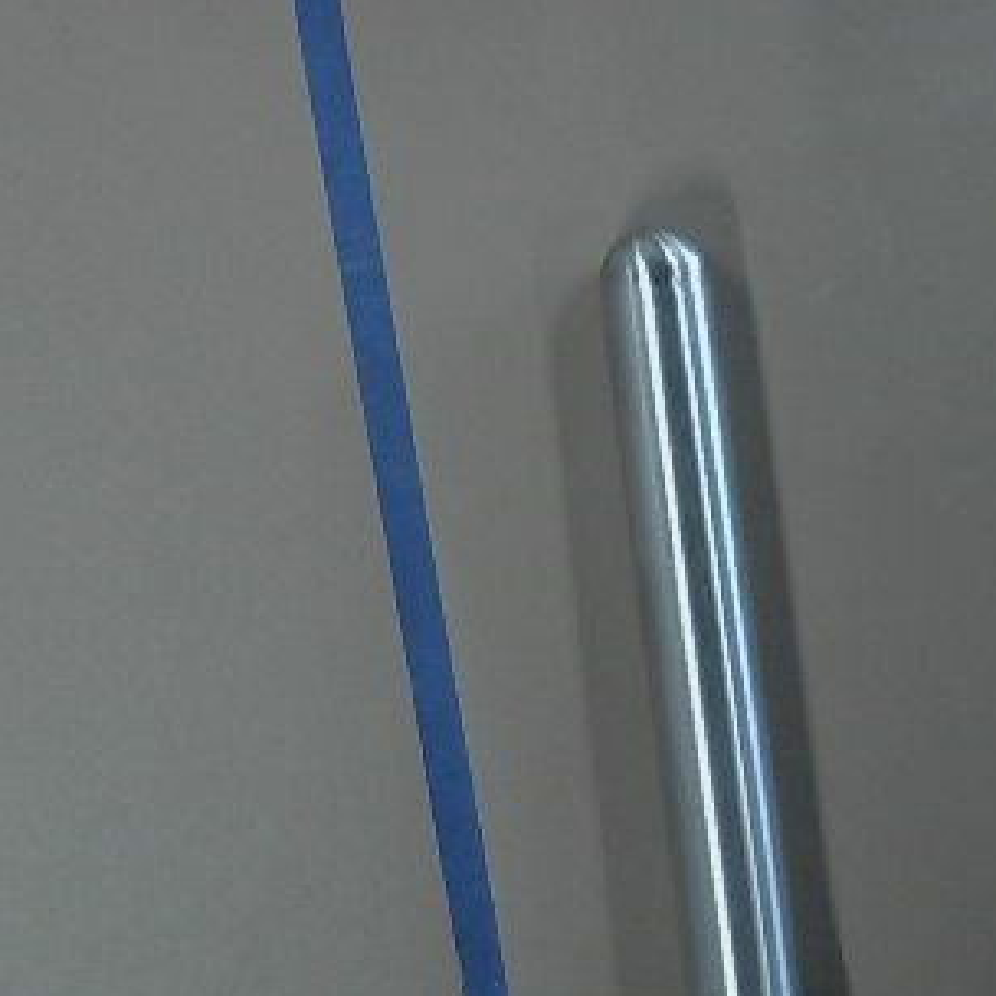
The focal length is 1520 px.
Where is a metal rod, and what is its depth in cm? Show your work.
Pixel: (656, 280)
Edges: (649, 647), (750, 635)
Span in pixels = sqrt((750 - 649)^2 + (647 - 635)^2) = 102 px
True span ≈ 2.2 cm
Distance = focal length * true span / span in pixels = 1520 * 2.2 / 102 = 32.8 cm
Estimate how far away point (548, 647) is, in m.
0.343
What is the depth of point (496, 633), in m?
0.342
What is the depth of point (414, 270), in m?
0.339
